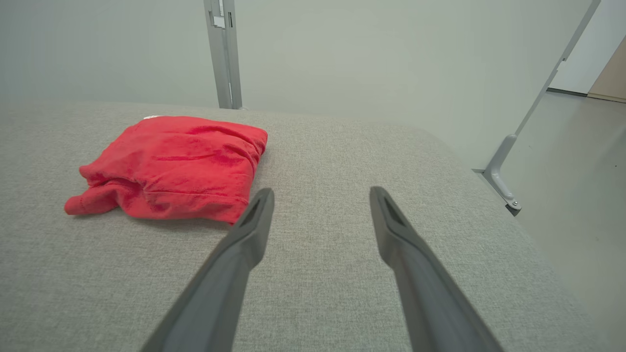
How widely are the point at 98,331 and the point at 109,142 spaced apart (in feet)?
0.83

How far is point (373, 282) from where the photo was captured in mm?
206

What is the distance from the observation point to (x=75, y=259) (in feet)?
0.61

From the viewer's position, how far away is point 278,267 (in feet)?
0.68

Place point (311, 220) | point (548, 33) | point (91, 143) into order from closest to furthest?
1. point (311, 220)
2. point (91, 143)
3. point (548, 33)

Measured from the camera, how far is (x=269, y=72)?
651 millimetres

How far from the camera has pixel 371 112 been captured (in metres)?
0.73

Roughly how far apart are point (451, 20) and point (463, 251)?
61.6 cm

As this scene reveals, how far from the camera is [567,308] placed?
209 mm

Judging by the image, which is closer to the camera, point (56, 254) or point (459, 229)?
point (56, 254)

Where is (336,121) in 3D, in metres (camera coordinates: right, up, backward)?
(0.046, 0.096, -0.440)

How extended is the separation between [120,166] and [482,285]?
0.36 meters

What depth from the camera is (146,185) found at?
21.3cm

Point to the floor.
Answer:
(577,196)

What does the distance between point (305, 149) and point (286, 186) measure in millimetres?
88

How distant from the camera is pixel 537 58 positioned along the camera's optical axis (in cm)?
64.7

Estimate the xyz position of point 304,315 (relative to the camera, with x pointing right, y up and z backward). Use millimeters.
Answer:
(-5, -107, -180)

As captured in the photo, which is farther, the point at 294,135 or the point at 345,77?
the point at 345,77
